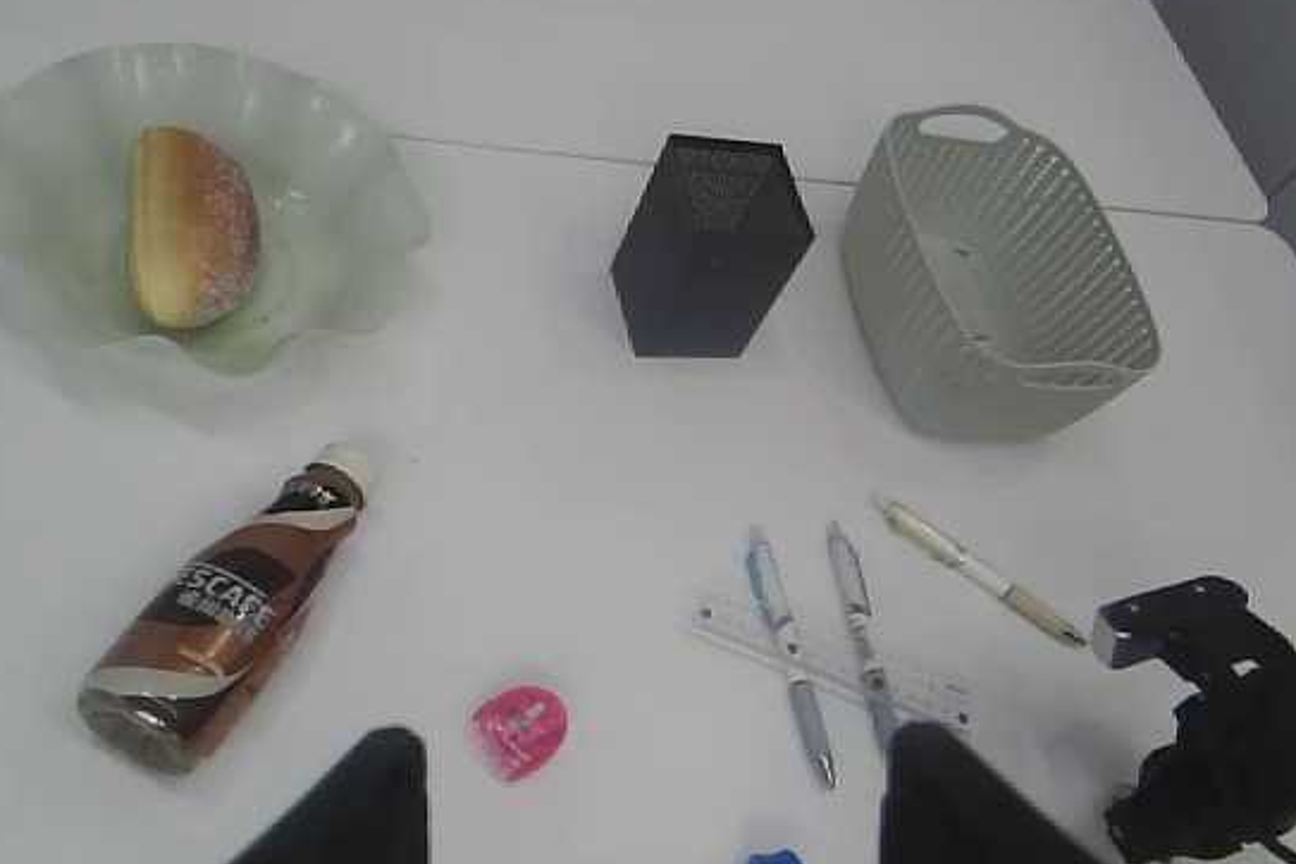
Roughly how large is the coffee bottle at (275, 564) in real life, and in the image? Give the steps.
Real size ~ 16.5 cm
Edge pixels: (121, 748), (366, 458)
Size in pixels = sqrt((366 - 121)**2 + (748 - 458)**2) = 380 px
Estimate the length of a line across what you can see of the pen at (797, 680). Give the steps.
Real size ~ 14.6 cm
Edge pixels: (749, 532), (832, 786)
Size in pixels = sqrt((832 - 749)**2 + (786 - 532)**2) = 267 px
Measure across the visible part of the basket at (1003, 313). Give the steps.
Real size ~ 18.0 cm
Edge pixels: (860, 323), (1106, 218)
Size in pixels = sqrt((1106 - 860)**2 + (323 - 218)**2) = 267 px
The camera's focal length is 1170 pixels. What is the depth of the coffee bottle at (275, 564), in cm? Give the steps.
Distance from the camera = focal length * real size / size in pixels = 1170 * 16.5 / 380 = 50.8 cm
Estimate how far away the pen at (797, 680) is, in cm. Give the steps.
Distance from the camera = focal length * real size / size in pixels = 1170 * 14.6 / 267 = 64.0 cm
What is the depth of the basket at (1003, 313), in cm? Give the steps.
Distance from the camera = focal length * real size / size in pixels = 1170 * 18.0 / 267 = 78.9 cm
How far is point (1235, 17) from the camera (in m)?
1.149
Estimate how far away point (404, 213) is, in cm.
62.9
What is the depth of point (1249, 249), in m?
0.965
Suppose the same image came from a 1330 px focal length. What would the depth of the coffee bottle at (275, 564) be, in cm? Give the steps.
Distance from the camera = focal length * real size / size in pixels = 1330 * 16.5 / 380 = 57.8 cm
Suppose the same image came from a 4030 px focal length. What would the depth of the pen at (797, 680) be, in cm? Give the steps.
Distance from the camera = focal length * real size / size in pixels = 4030 * 14.6 / 267 = 220.4 cm
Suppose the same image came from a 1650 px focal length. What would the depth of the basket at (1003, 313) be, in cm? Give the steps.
Distance from the camera = focal length * real size / size in pixels = 1650 * 18.0 / 267 = 111.2 cm
